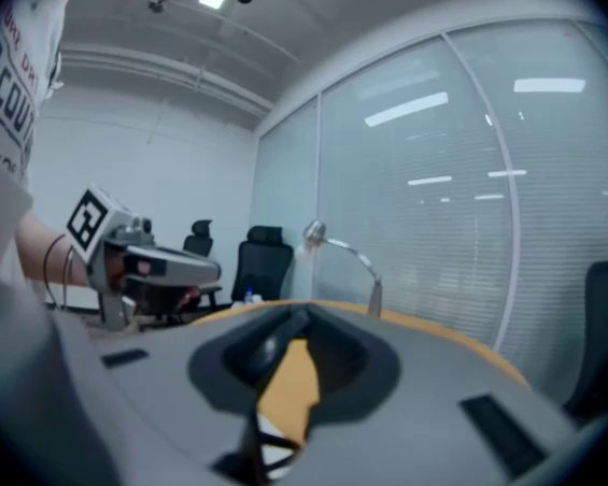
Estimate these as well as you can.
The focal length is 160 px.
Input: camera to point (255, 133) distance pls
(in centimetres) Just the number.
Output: 198.2
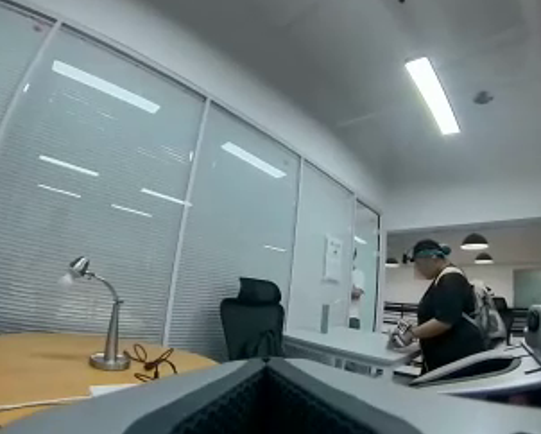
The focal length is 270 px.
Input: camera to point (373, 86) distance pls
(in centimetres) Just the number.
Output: 300.3
